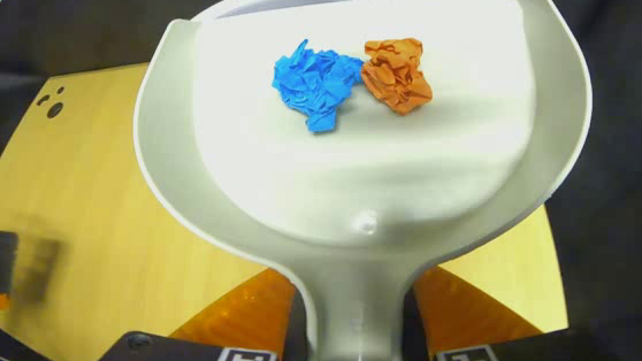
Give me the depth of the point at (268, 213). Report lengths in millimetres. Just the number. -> 165
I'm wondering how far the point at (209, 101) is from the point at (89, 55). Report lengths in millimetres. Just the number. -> 557
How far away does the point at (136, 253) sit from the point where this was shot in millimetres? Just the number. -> 375
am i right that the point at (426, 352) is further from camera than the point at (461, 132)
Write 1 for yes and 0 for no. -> 0
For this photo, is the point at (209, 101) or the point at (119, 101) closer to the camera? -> point at (209, 101)
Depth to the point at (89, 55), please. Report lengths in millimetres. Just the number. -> 547
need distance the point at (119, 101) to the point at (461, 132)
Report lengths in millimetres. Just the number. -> 534
